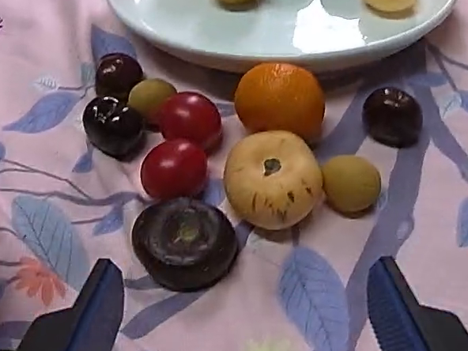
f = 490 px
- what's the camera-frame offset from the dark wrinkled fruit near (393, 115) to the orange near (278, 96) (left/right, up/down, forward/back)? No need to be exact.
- Left: 6 cm; up: 1 cm; back: 1 cm.
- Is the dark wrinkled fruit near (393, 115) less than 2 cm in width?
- No.
